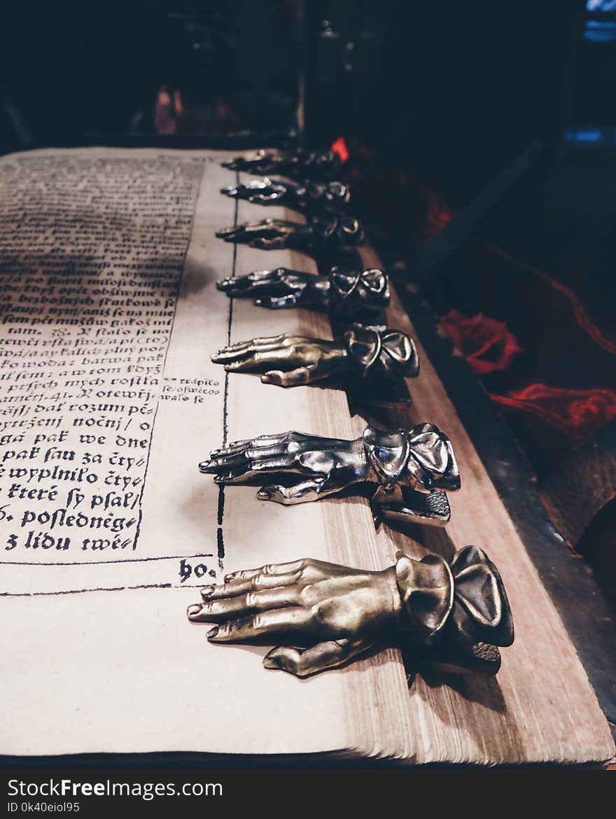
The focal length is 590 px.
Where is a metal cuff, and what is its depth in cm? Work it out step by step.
Position in the image: (455, 610)
Edge pixels: (400, 553), (495, 673)
Span in the image = √((495 − 400)² + (673 − 553)²) = 153 px
Real span ≈ 4.2 cm
Depth = focal length × real span ÷ span in the image = 590 × 4.2 ÷ 153 = 16.2 cm
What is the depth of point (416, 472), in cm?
19.4
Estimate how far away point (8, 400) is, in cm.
23.0
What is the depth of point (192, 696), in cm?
15.1
